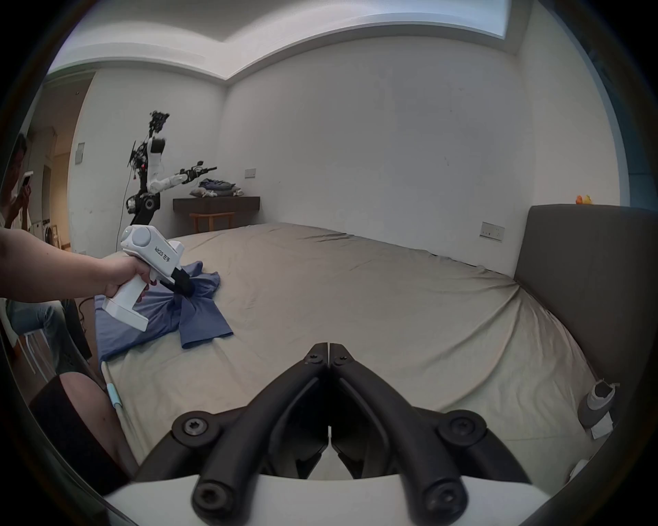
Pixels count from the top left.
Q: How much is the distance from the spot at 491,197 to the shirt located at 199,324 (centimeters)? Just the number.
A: 153.5
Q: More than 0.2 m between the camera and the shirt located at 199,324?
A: Yes
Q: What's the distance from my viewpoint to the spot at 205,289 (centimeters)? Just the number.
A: 44.5
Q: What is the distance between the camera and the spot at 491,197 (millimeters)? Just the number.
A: 913
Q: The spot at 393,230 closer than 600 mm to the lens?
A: No
